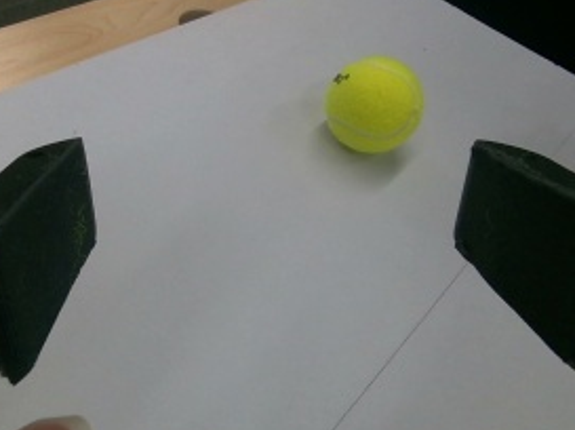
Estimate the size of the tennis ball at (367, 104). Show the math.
Actual size: about 6.5 cm
Endpoints: (325, 104), (424, 104)
Size in pixels = 424 - 325 = 99 px
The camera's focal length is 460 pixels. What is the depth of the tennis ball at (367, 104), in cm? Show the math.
Depth = focal length * actual size / size in pixels = 460 * 6.5 / 99 = 30.2 cm
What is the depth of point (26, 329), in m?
0.07
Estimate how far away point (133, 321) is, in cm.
23.1
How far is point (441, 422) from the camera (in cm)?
22.7
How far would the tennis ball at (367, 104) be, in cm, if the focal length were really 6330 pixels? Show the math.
Depth = focal length * actual size / size in pixels = 6330 * 6.5 / 99 = 415.6 cm
